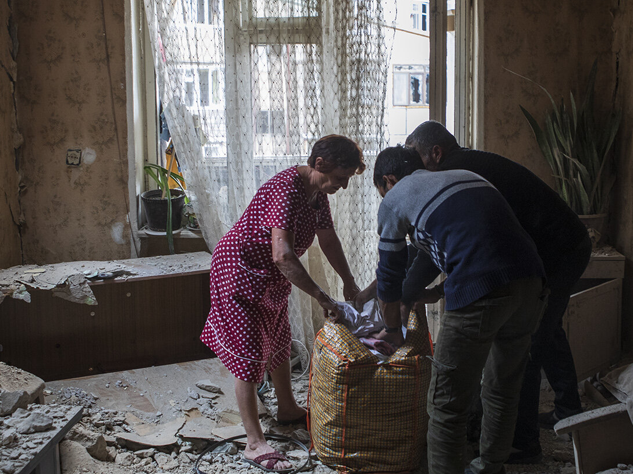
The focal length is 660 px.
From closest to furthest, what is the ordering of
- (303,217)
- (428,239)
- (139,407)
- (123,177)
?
(428,239) → (303,217) → (139,407) → (123,177)

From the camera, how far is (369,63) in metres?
3.87

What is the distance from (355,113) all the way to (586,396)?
199 centimetres

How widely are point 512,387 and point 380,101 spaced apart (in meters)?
2.04

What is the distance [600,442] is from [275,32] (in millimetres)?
2788

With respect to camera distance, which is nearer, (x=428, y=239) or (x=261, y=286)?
(x=428, y=239)

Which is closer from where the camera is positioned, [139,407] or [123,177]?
[139,407]

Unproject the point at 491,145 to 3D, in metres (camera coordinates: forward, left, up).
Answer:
(4.06, -1.09, 0.57)

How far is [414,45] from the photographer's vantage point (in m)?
12.0

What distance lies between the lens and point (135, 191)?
423 centimetres

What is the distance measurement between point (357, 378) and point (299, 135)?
1.78 meters

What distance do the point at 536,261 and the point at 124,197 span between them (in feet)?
9.11

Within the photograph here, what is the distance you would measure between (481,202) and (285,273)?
88 centimetres

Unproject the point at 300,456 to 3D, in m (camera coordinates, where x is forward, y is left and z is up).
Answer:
(2.96, 0.06, -0.94)

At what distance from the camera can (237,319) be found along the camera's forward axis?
2.89 metres

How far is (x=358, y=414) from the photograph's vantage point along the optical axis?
2.71 metres

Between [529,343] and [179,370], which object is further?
[179,370]

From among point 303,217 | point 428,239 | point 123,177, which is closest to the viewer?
point 428,239

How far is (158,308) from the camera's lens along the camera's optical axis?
155 inches

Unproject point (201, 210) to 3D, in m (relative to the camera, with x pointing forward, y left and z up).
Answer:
(4.05, 0.69, 0.17)

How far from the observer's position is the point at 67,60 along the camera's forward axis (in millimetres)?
4074

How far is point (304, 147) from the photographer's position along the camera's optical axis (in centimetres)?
401

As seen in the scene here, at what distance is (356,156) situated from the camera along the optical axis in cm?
273
